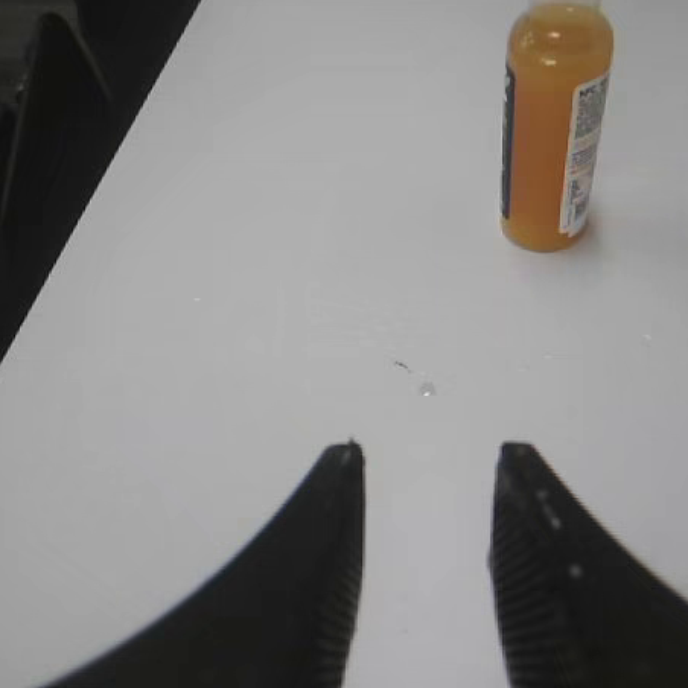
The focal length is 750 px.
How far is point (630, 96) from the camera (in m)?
0.54
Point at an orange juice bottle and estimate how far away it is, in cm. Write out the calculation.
Position in the image: (562, 41)
Edge pixels: (506, 101), (603, 105)
Span in the image = sqrt((603 - 506)^2 + (105 - 101)^2) = 97 px
True span ≈ 4.8 cm
Distance = focal length * true span / span in the image = 750 * 4.8 / 97 = 37.1 cm
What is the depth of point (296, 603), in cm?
7.4
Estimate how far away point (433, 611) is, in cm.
32.9
